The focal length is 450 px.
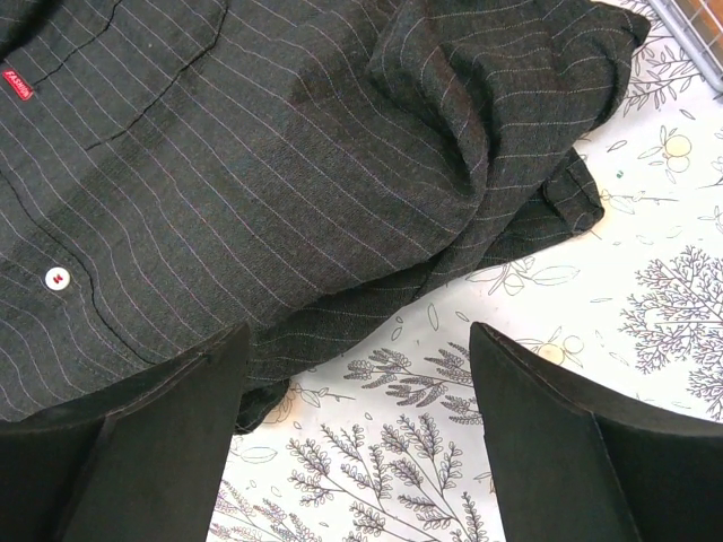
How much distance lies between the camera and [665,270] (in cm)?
19.1

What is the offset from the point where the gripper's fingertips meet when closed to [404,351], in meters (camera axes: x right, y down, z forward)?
(0.022, 0.017, 0.065)

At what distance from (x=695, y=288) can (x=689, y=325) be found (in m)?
0.016

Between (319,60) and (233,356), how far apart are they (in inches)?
4.88

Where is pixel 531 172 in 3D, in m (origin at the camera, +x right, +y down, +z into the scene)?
(0.066, -0.041, 0.173)

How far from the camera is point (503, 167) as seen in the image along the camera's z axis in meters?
0.167

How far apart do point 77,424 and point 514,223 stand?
176 mm

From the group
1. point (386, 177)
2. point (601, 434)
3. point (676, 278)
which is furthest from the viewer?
point (676, 278)

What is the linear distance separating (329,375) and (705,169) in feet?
0.631

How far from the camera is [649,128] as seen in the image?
19.3 centimetres

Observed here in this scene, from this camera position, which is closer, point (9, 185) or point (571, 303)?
point (571, 303)

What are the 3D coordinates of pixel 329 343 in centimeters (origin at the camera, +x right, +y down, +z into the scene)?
(-1.4, 2.9, 18.8)

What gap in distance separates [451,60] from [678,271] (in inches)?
5.25

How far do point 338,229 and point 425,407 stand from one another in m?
0.101

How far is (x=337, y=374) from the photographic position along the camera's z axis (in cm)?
22.1

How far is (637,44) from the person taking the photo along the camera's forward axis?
7.23 inches

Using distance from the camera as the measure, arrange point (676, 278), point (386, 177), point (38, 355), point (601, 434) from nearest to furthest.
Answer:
point (601, 434), point (386, 177), point (676, 278), point (38, 355)

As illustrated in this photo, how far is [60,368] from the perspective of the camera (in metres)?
0.206

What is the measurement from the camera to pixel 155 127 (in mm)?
218

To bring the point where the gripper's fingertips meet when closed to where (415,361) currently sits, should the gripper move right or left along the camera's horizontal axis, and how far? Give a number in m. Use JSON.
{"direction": "right", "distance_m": 0.027}

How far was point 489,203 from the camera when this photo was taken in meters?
0.169

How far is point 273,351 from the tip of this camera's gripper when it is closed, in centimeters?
4.8

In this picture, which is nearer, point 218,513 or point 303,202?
point 303,202

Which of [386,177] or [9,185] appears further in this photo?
[9,185]

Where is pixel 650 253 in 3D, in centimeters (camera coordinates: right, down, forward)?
(12.6, -1.0, 19.2)

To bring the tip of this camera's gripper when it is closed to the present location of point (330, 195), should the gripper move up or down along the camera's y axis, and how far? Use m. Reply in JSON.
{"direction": "up", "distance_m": 0.049}

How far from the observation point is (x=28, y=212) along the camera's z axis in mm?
218
